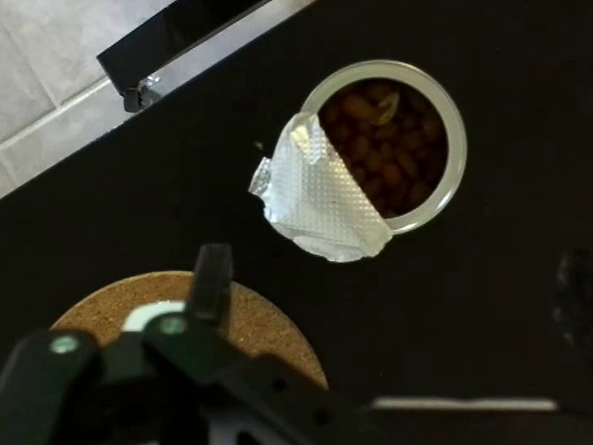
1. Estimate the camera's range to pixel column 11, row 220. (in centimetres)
Estimated at 34.0 centimetres.
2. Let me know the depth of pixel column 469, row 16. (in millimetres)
Estimated at 356 millimetres.
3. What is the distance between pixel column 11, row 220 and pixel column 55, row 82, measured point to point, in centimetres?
The distance is about 79.0 centimetres.
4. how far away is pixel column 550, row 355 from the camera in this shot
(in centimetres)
37.4 centimetres, roughly.
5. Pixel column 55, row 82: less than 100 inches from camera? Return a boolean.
True
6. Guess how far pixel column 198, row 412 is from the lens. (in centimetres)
10.3 centimetres.
